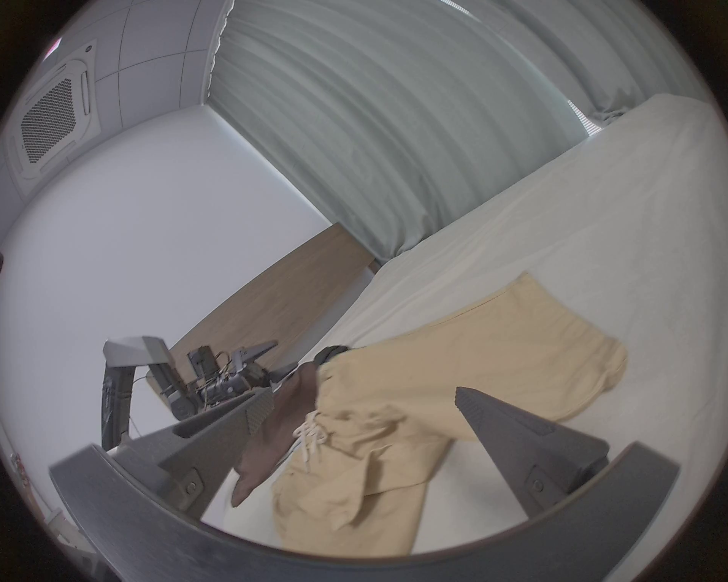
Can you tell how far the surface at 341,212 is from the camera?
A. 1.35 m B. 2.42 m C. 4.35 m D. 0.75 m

A. 1.35 m

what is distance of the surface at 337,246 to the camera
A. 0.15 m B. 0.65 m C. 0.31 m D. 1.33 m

D. 1.33 m

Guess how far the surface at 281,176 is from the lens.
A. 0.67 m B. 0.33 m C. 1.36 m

C. 1.36 m

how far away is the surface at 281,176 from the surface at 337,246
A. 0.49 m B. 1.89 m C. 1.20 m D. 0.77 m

D. 0.77 m

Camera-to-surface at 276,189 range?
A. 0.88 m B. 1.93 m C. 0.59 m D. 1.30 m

D. 1.30 m

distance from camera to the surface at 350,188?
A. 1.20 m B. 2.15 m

A. 1.20 m

